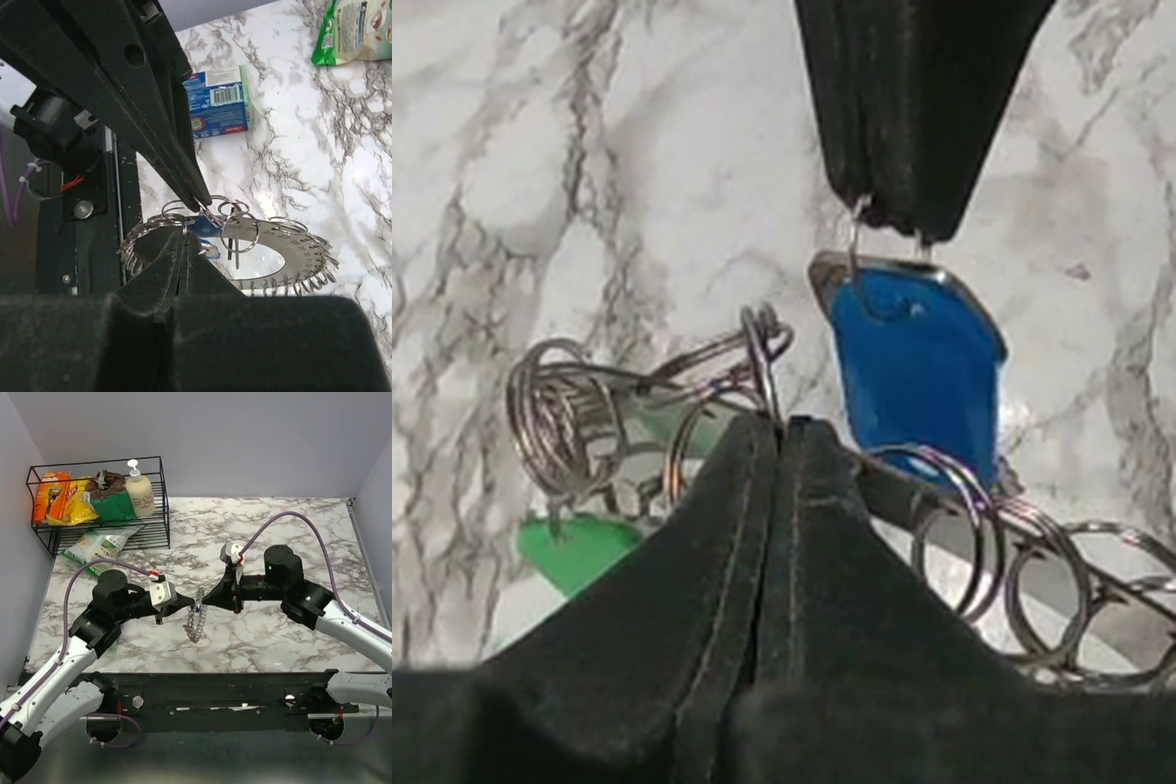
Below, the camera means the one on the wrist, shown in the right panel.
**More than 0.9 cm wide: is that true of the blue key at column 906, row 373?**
Yes

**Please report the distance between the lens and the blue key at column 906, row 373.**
15.6 cm

